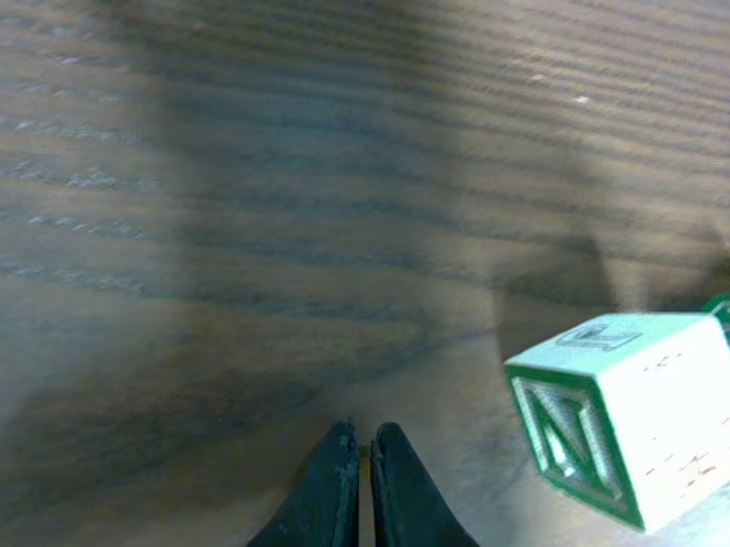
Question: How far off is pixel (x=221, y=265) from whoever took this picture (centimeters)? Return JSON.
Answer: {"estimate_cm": 9.3}

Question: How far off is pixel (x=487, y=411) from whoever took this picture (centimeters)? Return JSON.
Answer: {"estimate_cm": 10.8}

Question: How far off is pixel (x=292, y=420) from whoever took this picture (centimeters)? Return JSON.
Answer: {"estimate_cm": 9.5}

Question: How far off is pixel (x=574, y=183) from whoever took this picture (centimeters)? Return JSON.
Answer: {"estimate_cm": 12.0}

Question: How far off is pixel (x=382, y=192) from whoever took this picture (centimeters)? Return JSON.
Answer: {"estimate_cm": 10.5}

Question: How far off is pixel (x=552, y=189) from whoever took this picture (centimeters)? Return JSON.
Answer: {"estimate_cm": 11.8}

